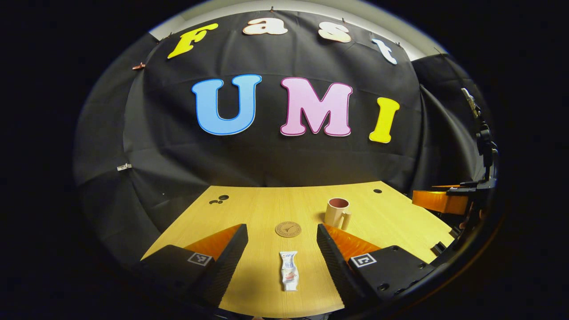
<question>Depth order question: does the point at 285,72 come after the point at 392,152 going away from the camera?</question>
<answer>No</answer>
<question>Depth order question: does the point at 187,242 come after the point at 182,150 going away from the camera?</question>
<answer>No</answer>
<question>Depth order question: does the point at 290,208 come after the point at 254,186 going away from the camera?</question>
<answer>No</answer>
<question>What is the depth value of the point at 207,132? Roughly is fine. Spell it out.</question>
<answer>Sixty centimetres</answer>
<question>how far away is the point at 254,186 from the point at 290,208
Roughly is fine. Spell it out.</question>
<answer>Twenty-eight centimetres</answer>
